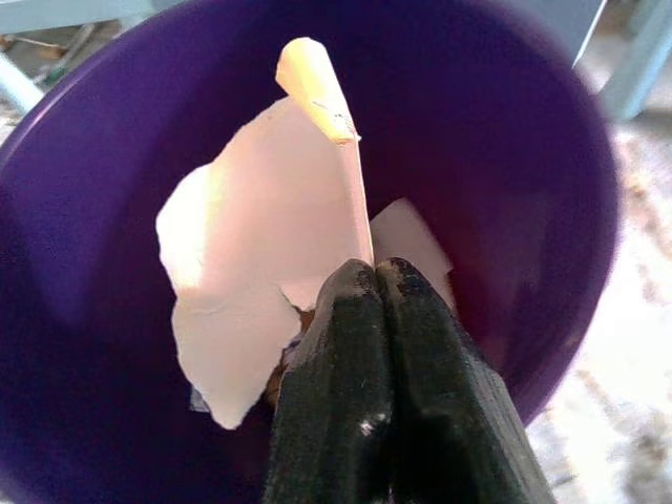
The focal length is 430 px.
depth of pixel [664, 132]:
854 mm
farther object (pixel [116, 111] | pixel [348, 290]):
Pixel [116, 111]
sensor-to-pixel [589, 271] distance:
137 mm
